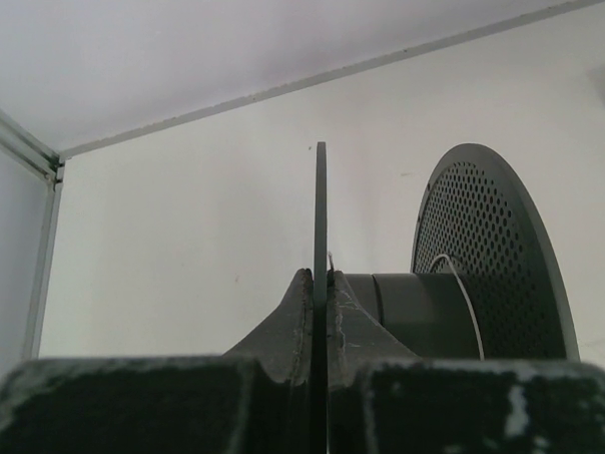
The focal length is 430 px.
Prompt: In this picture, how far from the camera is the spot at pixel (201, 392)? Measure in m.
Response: 0.03 m

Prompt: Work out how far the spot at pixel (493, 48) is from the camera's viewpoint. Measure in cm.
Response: 54 cm

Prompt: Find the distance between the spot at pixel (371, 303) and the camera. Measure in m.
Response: 0.16 m

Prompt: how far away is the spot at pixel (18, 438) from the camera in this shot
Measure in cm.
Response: 3 cm

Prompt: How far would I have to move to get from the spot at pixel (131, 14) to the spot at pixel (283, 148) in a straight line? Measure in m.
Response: 0.23 m

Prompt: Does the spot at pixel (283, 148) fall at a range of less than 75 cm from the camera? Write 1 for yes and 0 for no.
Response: 1

